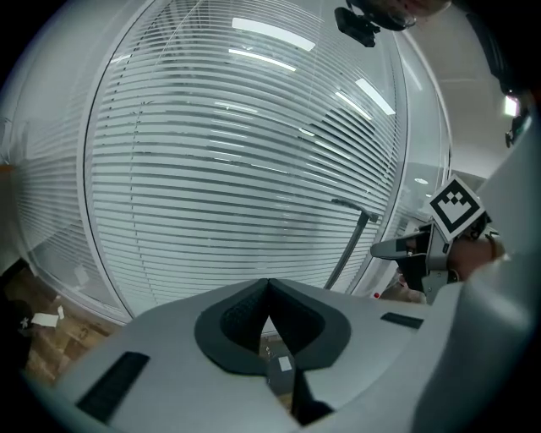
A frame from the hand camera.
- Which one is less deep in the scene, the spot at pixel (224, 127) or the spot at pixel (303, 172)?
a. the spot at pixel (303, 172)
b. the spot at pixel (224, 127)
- b
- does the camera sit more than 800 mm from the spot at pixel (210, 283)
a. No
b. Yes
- a
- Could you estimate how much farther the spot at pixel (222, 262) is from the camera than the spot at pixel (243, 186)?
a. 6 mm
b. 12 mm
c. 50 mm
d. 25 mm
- c
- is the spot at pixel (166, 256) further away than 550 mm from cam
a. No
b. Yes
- a
